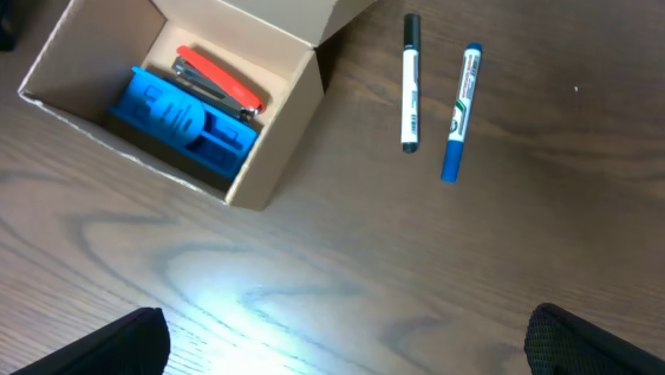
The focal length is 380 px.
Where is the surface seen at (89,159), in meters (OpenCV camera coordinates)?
(-0.249, -0.029, 0.396)

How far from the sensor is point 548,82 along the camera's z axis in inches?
14.80

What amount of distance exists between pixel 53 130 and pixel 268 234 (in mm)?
251

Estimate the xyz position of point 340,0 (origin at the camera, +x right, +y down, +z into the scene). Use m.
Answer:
(0.006, -0.135, 0.279)

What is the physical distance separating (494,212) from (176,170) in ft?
0.987

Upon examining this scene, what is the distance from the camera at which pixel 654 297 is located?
0.346 meters

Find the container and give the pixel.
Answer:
[276,161]

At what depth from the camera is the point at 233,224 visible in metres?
0.379

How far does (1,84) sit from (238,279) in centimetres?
32.7

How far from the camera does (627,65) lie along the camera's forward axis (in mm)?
373

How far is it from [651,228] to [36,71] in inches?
21.76

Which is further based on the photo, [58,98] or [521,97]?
[521,97]

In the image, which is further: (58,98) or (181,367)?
(181,367)

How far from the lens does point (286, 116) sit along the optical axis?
0.308 m

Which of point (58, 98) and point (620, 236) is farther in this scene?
point (620, 236)

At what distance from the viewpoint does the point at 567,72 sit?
14.79 inches

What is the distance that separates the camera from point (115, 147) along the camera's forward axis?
0.299 metres

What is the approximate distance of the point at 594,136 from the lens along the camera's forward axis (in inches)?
14.43
